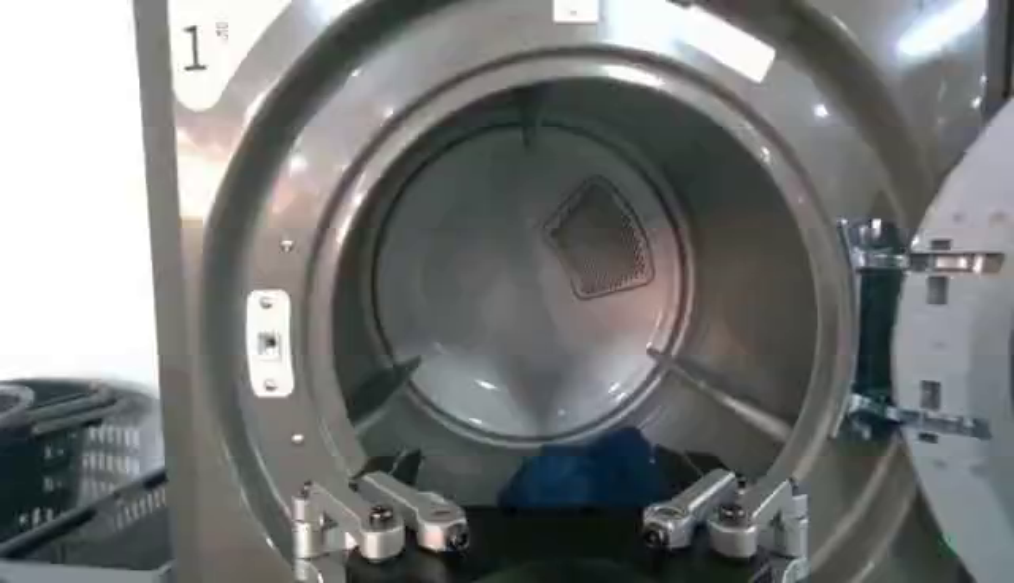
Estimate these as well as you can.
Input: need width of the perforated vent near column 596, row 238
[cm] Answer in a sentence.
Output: Measured across, the perforated vent near column 596, row 238 comes to 2.4 cm.
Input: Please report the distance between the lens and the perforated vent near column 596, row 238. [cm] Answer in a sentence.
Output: The distance between the lens and the perforated vent near column 596, row 238 is 15.1 cm.
